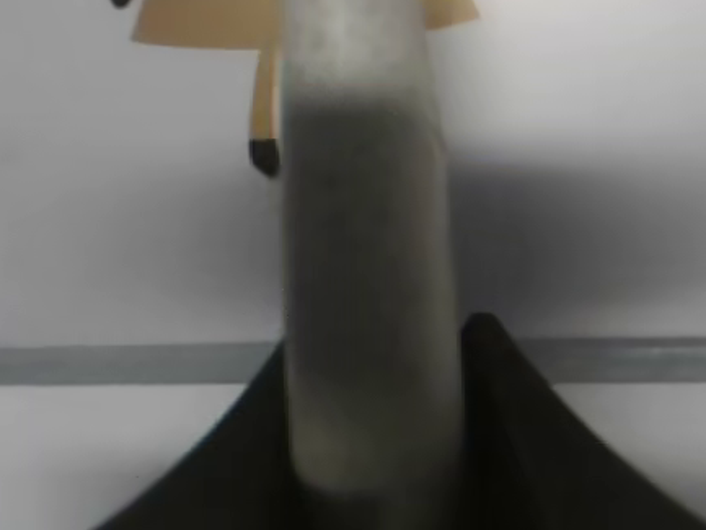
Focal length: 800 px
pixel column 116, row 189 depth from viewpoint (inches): 6.1
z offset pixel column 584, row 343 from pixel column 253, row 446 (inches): 2.0
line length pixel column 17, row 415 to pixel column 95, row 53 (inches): 3.2
